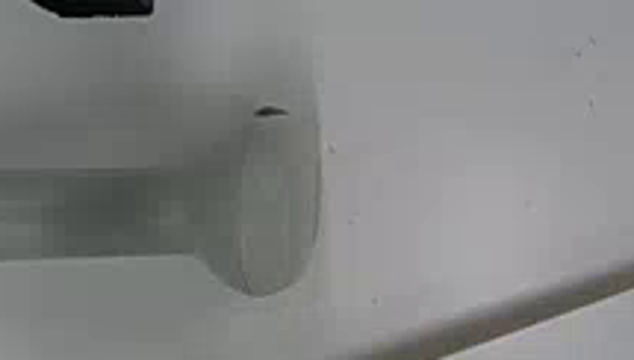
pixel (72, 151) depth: 26 centimeters
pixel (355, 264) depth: 31 centimeters
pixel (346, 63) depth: 30 centimeters
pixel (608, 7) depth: 35 centimeters
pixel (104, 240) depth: 22 centimeters
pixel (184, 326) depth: 28 centimeters
